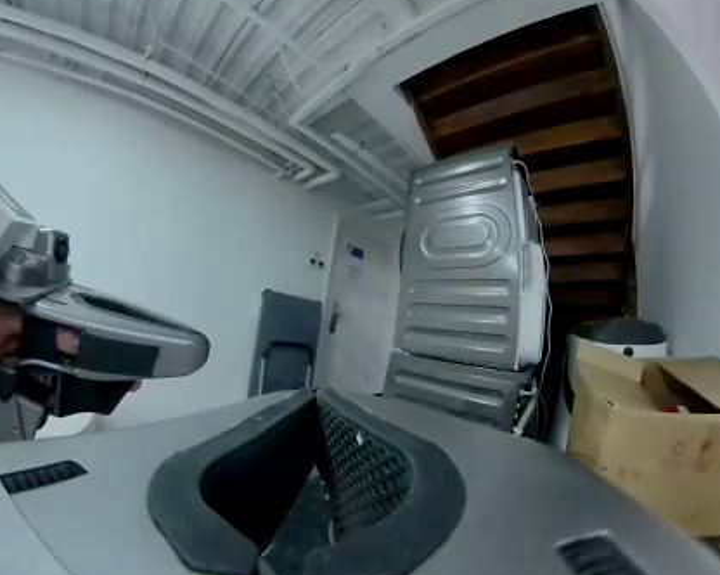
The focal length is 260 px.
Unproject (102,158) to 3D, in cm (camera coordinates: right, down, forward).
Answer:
(-172.5, -86.7, 113.1)

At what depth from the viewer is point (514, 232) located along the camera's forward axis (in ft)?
2.792

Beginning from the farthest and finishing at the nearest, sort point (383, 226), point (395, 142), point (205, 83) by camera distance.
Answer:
point (383, 226) → point (395, 142) → point (205, 83)

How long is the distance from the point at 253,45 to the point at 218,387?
2496 millimetres

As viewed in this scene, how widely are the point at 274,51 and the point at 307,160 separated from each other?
0.938 meters

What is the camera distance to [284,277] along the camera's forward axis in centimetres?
228.8

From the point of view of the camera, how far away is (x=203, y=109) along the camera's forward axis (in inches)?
54.87

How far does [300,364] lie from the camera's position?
7.213ft

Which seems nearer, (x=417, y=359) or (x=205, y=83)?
(x=417, y=359)

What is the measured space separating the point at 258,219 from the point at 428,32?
5.926 ft

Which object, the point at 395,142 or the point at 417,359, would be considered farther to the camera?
the point at 395,142

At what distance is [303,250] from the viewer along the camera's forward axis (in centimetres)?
245.0

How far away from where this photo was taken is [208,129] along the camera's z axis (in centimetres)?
158.2

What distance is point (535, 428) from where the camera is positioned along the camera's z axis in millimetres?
939

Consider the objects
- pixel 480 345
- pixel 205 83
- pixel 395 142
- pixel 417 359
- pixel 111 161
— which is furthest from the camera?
pixel 395 142

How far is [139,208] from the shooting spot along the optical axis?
1.360m

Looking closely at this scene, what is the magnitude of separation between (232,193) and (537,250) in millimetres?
2067

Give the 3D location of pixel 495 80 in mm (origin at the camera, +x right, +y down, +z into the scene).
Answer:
(829, -1143, 1193)

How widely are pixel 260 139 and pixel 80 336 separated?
217.2cm

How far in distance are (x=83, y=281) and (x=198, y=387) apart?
43.66 inches

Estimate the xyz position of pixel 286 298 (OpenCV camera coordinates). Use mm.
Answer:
(-603, 99, 2106)

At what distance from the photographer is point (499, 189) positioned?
89.8cm
